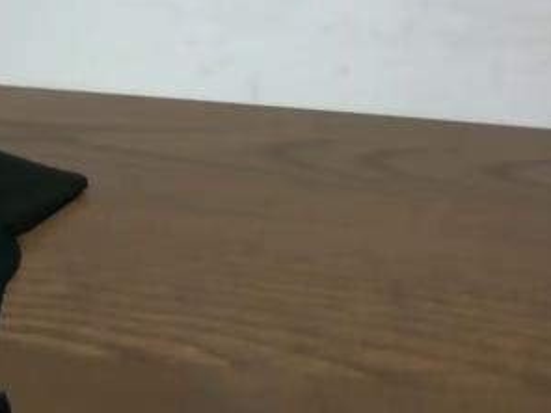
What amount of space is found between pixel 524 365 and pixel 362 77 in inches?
13.72

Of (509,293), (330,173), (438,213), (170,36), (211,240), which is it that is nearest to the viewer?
(509,293)

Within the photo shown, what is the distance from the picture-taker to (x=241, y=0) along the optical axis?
22.43 inches

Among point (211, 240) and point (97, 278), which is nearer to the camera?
point (97, 278)

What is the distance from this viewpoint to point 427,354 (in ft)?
1.108

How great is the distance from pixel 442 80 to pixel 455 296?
0.942 feet

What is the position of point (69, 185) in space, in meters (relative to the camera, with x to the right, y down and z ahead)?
(-0.154, -0.016, 0.461)

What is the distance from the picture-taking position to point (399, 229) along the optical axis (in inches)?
17.42

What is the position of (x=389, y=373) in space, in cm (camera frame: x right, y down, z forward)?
(6.2, 9.0, 32.5)

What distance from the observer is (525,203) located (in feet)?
1.586

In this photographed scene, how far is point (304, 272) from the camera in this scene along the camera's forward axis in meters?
0.394

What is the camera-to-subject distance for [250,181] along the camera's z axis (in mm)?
489

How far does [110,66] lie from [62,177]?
189 mm

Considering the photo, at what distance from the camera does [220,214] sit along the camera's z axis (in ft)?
1.468

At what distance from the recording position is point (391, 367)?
32.9 cm

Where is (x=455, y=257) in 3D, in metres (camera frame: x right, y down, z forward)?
(0.125, 0.036, 0.417)

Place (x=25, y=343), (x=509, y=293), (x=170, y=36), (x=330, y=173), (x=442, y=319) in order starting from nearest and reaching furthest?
(x=25, y=343)
(x=442, y=319)
(x=509, y=293)
(x=330, y=173)
(x=170, y=36)

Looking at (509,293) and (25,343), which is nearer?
(25,343)

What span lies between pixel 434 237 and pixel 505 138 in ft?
0.677

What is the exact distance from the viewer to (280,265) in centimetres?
40.1

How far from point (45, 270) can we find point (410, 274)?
0.766ft

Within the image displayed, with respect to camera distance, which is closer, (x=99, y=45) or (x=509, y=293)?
(x=509, y=293)

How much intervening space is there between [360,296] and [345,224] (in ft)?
0.267
